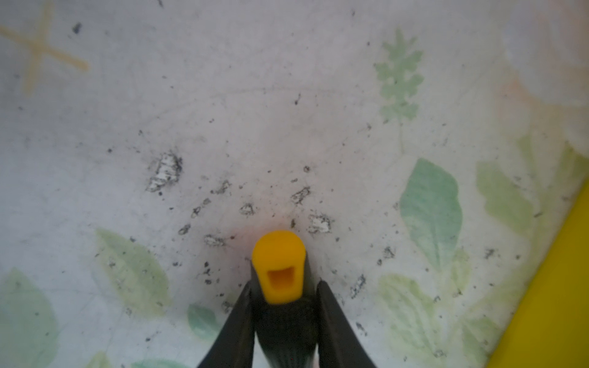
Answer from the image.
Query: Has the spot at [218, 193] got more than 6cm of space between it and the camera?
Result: yes
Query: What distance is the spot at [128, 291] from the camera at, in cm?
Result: Somewhere near 9.1cm.
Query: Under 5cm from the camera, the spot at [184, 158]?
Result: no
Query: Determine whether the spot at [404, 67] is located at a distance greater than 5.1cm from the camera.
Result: yes
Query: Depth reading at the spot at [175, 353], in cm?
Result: Somewhere near 9.7cm.
